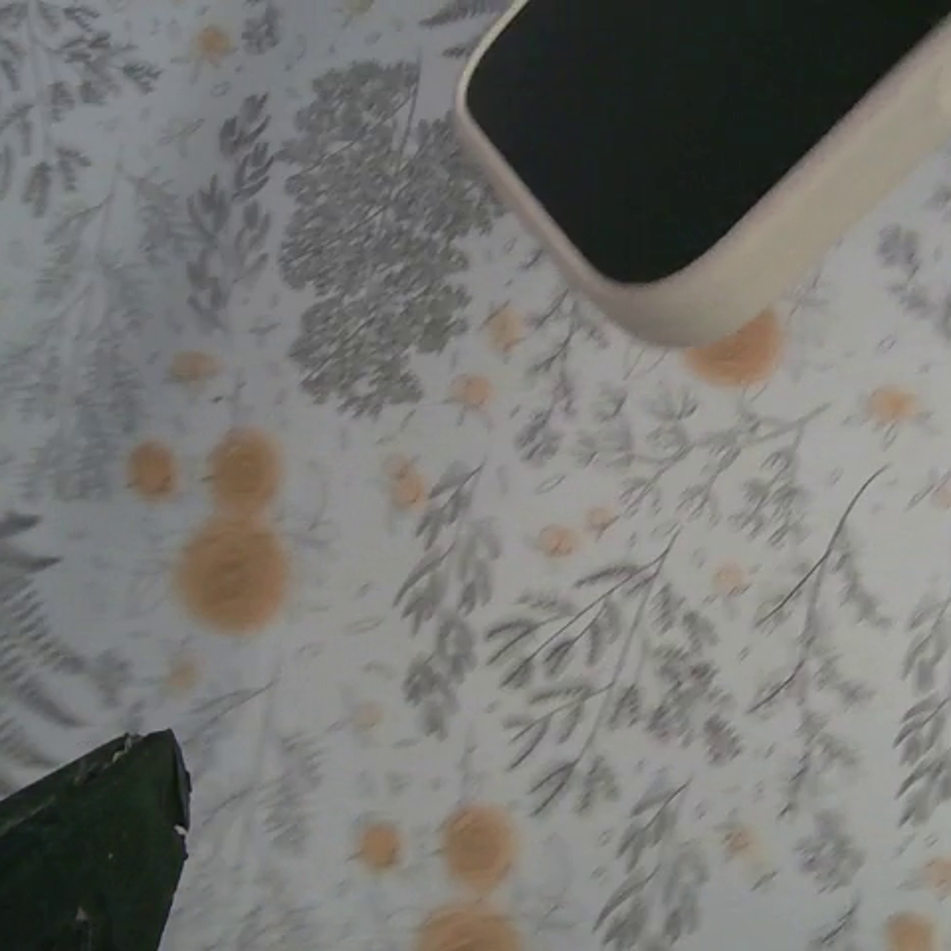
Projected onto the approach axis, the distance from the fingertips to the beige phone case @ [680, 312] comes to 2.1 cm.
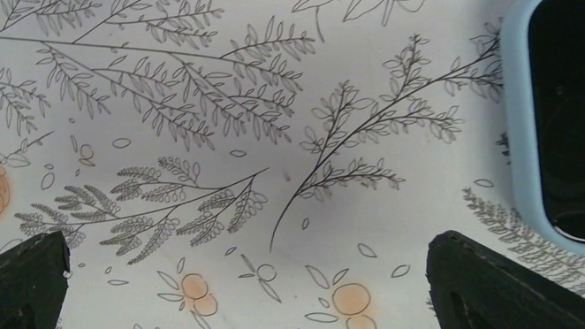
Projected onto the approach axis, the distance from the fingertips to the dark phone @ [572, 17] comes to 3.2 cm.
